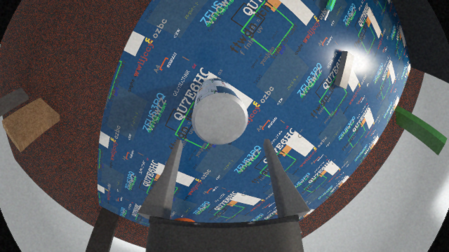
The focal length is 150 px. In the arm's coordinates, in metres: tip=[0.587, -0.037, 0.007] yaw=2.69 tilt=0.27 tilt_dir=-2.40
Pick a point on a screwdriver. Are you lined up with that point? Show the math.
Screwdriver: at (329, 8)
Going straight down, the gripper lands at: (221, 135)
Error right in the picture ≈ 0.248 m
Error up in the picture ≈ 0.231 m
Picture right, in the arm's axes = (cos(yaw), sin(yaw)) = (cos(2.69), sin(2.69)) = (-0.900, 0.436)
Picture up, in the arm's axes = (-sin(yaw), cos(yaw)) = (-0.436, -0.900)
Move = error right × picture right + error up × picture up = 0.248 × (-0.900, 0.436) + 0.231 × (-0.436, -0.900) = (-0.324, -0.100) m
Target = tip + move = (0.587, -0.037) + (-0.324, -0.100) = (0.263, -0.137) m
Distance to move = √((-0.324)² + (-0.100)²) = 0.339 m
Lined up (within 0.02 m)? 0.339 ≥ 0.02, so no
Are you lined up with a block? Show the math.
Block: at (344, 69)
Going straight down, the gripper lands at: (221, 135)
Error right in the picture ≈ 0.305 m
Error up in the picture ≈ 0.093 m
Picture right, in the arm's axes = (cos(yaw), sin(yaw)) = (cos(2.69), sin(2.69)) = (-0.900, 0.436)
Picture up, in the arm's axes = (-sin(yaw), cos(yaw)) = (-0.436, -0.900)
Move = error right × picture right + error up × picture up = 0.305 × (-0.900, 0.436) + 0.093 × (-0.436, -0.900) = (-0.315, 0.049) m
Target = tip + move = (0.587, -0.037) + (-0.315, 0.049) = (0.272, 0.012) m
Distance to move = √((-0.315)² + 0.049²) = 0.319 m
Lined up (within 0.02 m)? 0.319 ≥ 0.02, so no
